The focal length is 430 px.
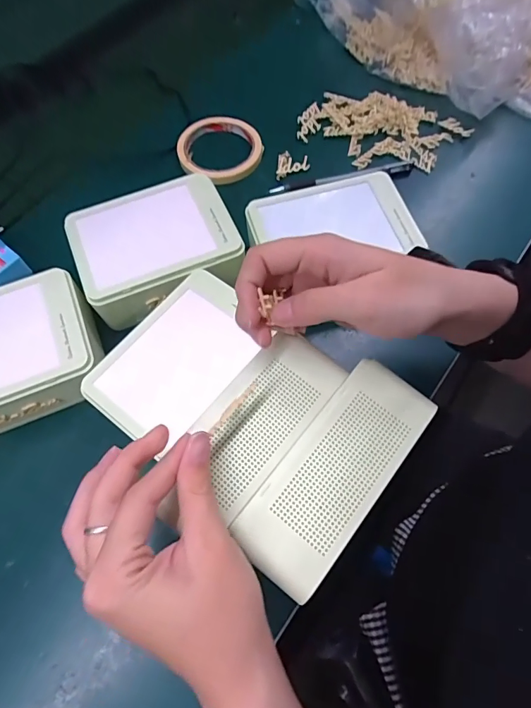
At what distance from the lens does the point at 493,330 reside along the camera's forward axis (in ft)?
0.825

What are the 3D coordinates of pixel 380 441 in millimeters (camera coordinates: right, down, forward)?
(67, 51, 247)

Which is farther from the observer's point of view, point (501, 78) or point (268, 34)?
point (268, 34)

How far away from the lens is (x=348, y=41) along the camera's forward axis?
565 mm

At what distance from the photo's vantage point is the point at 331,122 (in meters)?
0.500

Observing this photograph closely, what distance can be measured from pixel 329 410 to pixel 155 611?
0.135 meters

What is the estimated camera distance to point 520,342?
256 mm

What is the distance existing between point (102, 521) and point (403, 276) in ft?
0.623

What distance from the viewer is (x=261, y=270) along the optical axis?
22.6cm

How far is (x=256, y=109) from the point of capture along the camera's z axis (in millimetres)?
857

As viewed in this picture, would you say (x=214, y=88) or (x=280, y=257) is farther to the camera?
(x=214, y=88)

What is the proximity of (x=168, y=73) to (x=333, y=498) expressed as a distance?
90.4 cm

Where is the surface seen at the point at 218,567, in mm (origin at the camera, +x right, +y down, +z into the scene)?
(-21, 97, 193)

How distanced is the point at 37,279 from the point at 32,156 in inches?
9.66

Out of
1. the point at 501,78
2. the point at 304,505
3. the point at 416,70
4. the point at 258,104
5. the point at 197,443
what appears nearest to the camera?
the point at 197,443

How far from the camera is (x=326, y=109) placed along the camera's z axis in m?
0.507

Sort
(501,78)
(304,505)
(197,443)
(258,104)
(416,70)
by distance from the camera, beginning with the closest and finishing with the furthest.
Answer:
(197,443) → (304,505) → (501,78) → (416,70) → (258,104)

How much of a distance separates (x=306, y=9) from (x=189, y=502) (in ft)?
2.212

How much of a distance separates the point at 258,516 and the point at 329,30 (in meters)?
0.647

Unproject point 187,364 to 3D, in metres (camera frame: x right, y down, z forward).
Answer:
(-0.060, 0.009, 0.331)

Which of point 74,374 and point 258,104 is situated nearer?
point 74,374

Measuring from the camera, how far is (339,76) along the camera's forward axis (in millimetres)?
626

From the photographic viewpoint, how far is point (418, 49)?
1.731 feet
